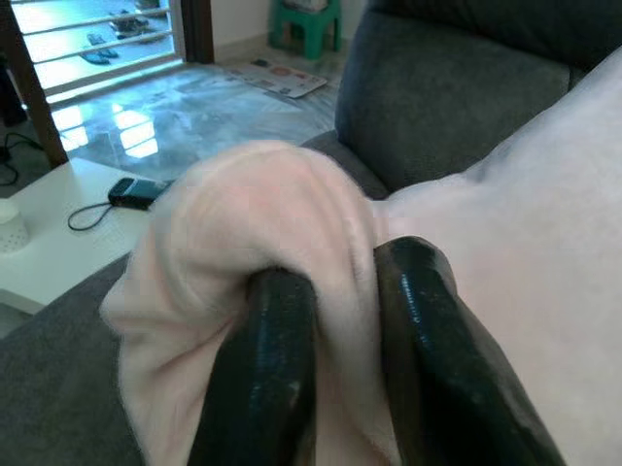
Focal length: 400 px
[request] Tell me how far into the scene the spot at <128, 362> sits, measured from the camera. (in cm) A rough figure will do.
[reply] 11 cm
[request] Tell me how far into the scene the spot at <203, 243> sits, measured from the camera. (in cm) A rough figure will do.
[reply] 8 cm
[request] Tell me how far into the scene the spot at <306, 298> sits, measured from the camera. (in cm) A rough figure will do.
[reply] 7 cm
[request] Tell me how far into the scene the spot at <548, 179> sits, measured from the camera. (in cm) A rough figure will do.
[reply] 15 cm
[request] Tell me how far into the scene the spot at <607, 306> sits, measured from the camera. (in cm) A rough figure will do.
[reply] 11 cm
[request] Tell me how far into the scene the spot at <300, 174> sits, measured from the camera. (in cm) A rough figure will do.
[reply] 8 cm
